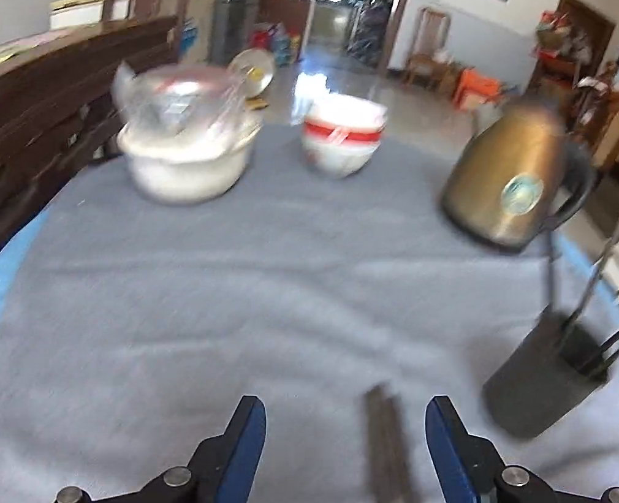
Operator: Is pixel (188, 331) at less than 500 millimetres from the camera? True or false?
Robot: true
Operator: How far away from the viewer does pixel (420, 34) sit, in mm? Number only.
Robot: 3747
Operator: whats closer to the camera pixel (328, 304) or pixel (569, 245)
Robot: pixel (328, 304)
